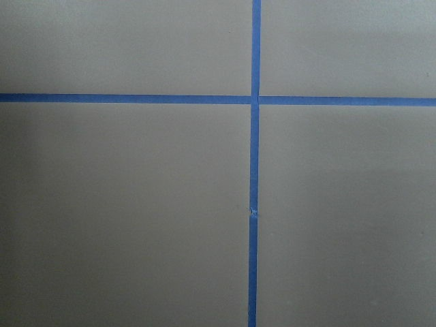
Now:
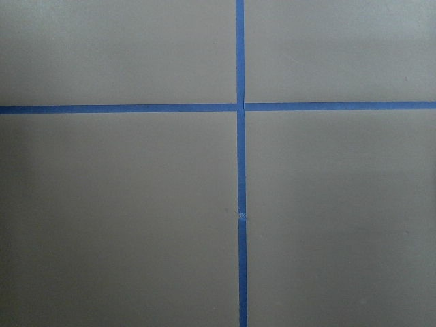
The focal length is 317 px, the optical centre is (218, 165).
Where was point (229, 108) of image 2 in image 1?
[242, 101]
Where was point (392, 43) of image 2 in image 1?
[415, 37]
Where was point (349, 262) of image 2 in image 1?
[362, 263]
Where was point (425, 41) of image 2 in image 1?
out of view
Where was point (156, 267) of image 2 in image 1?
[163, 264]
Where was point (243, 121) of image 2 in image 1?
[257, 115]
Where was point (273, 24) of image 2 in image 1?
[291, 13]
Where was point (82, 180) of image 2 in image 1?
[88, 173]
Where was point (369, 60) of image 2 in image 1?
[390, 54]
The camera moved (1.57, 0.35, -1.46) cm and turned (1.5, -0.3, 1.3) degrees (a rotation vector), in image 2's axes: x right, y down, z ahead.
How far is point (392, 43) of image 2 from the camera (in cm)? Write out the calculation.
In image 1: (415, 37)
Lens distortion: small
Corrected for the turn = (415, 37) rotated by (-1.5, 0.3, -1.3) degrees = (412, 42)
Shift in x = 412 − 392 = 20 px
Pixels from centre = 412 − 218 = 194 px
Depth = (focal length × move right − pixels from centre × move ahead) / shift = (317 × 1.57 − 194 × (-1.46)) / 20 = (497.69 − (-283.24)) / 20 = 780.93 / 20 = 39.0 cm
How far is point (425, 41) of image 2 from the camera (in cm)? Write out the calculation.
In image 1: out of view, so can't triangulate
Depth by eye ≈ 38.9 cm
